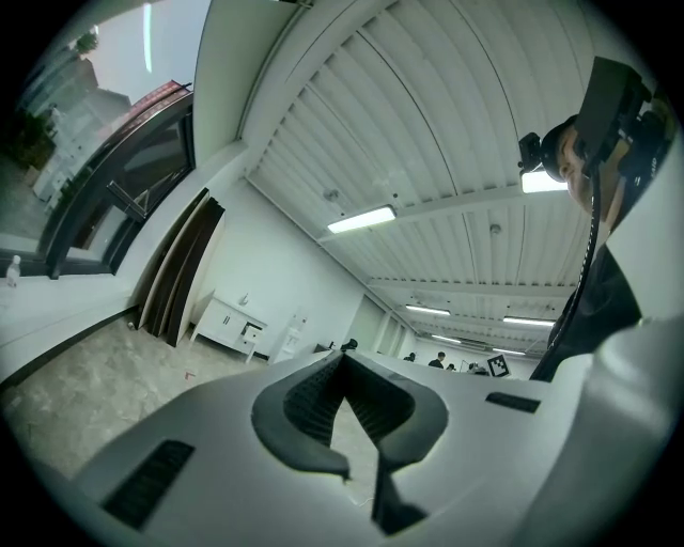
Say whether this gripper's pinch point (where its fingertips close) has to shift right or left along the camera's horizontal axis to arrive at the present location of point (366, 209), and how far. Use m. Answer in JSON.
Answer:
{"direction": "right", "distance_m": 0.383}

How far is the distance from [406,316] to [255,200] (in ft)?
17.794

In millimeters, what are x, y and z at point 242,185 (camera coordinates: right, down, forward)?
(-1933, -1742, 2665)

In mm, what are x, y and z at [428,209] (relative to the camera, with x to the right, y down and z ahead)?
(1031, -762, 1720)

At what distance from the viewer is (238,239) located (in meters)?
2.712

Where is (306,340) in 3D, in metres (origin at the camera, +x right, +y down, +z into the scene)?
(-0.814, 1.556, 3.615)

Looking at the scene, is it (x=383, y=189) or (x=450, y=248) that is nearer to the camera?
(x=383, y=189)

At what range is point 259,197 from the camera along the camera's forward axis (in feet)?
9.554

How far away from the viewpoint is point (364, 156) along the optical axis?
1.658 m

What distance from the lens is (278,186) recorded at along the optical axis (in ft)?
9.158

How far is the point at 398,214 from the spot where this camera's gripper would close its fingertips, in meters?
2.252

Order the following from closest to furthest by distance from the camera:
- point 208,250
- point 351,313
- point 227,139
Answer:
point 227,139 → point 208,250 → point 351,313

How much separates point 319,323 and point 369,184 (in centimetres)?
316.7

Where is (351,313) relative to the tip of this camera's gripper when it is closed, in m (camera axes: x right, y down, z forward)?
(0.278, 1.067, 4.411)

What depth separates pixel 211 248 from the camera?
1.991 metres

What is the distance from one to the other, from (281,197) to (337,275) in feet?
7.464

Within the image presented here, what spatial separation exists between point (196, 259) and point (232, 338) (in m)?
1.355

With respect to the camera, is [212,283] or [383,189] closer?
[383,189]

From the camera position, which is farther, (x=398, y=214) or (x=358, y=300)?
(x=358, y=300)

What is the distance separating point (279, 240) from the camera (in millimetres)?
3223

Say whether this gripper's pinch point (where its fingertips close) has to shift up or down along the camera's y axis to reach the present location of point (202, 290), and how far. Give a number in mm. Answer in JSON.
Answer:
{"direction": "down", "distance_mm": 223}

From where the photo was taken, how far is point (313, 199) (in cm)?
274.4

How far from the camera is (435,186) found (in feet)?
5.162

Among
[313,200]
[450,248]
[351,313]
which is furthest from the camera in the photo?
[351,313]

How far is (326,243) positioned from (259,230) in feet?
4.931

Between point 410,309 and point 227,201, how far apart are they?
216.72 inches

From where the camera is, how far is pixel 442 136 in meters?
1.085
